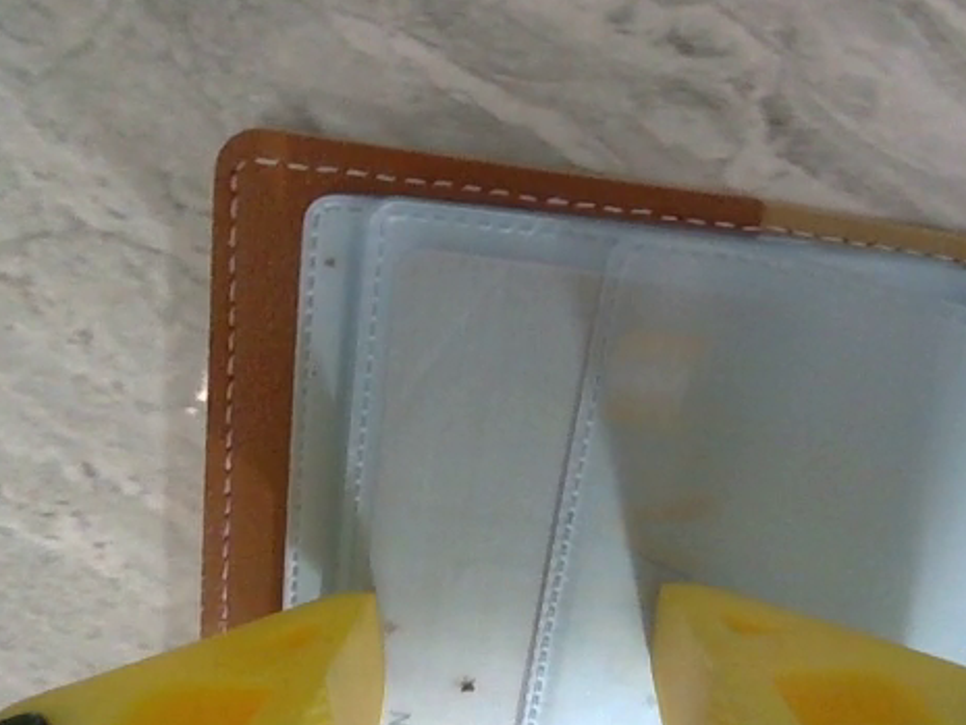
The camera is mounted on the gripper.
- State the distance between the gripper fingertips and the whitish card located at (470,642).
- Approximately 1.0 centimeters.
